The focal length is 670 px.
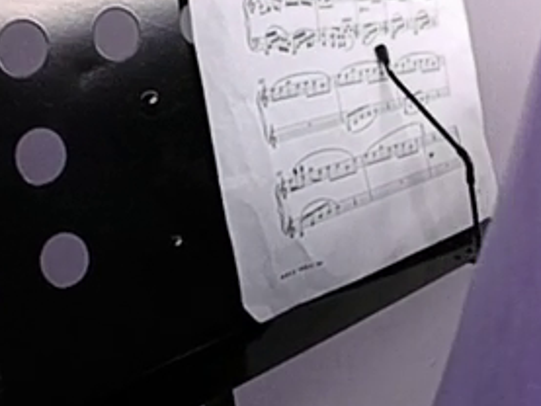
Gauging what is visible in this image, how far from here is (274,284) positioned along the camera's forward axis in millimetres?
327

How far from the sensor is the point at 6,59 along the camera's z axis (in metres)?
0.244

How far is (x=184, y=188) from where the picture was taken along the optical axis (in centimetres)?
29.9

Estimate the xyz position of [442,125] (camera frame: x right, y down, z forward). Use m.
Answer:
(0.107, -0.049, 0.408)

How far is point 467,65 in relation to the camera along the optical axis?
0.426 m

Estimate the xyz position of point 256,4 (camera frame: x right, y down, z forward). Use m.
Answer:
(-0.008, -0.095, 0.311)

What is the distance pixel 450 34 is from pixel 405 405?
0.483m

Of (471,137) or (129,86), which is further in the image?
(471,137)

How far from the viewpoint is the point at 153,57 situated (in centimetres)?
28.5

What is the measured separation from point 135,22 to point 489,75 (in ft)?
1.472

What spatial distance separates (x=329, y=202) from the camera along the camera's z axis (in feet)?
1.141

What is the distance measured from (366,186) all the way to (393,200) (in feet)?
0.080

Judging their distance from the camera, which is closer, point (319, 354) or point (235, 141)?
point (235, 141)

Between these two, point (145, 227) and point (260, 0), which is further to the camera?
point (260, 0)

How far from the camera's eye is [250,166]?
31.4cm

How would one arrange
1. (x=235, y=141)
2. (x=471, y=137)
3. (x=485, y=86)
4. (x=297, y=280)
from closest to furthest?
1. (x=235, y=141)
2. (x=297, y=280)
3. (x=471, y=137)
4. (x=485, y=86)

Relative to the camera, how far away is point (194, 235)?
30.3cm

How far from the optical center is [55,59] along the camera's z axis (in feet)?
0.843

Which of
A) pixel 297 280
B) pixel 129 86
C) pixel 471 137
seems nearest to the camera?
pixel 129 86

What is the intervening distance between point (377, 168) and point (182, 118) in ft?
0.414

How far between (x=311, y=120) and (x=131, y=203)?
107 millimetres

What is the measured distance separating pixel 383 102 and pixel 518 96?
31.5 cm

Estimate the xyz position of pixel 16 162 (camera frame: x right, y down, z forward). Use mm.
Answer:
(-100, -16, 249)
